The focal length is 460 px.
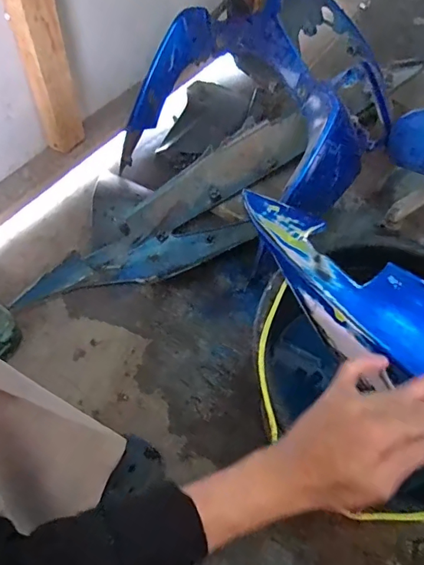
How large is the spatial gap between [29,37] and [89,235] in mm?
335

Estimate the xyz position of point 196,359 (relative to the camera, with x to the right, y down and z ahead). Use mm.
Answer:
(-26, 131, 777)

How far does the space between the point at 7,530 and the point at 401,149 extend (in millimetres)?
804

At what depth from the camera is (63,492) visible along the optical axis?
502 millimetres

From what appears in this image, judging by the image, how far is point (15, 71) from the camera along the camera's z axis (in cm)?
73.3

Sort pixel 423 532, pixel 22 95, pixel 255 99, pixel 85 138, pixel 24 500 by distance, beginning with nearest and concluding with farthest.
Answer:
pixel 24 500, pixel 423 532, pixel 22 95, pixel 85 138, pixel 255 99

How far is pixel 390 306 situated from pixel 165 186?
1.738ft

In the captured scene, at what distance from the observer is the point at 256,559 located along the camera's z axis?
63.0 centimetres

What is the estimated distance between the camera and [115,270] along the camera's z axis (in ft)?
2.750

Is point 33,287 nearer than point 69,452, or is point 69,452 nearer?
point 69,452

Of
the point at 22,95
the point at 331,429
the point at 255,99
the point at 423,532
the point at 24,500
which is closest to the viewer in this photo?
the point at 331,429

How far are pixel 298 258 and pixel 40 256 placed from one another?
521 mm

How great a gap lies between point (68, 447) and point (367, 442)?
312 mm

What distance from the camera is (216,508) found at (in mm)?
361

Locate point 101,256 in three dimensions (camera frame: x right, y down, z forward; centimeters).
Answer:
(-20.0, -4.7, 83.2)

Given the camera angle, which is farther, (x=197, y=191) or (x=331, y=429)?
(x=197, y=191)

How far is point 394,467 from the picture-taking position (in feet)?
1.160

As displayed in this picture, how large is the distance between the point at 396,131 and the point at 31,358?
0.738 meters

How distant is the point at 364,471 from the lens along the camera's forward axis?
356 millimetres

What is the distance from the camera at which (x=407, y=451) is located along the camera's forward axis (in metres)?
0.354

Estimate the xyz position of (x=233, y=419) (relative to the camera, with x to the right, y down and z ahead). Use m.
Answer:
(0.035, 0.219, 0.730)

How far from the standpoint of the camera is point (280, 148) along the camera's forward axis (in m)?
0.947

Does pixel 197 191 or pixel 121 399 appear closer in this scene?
pixel 121 399
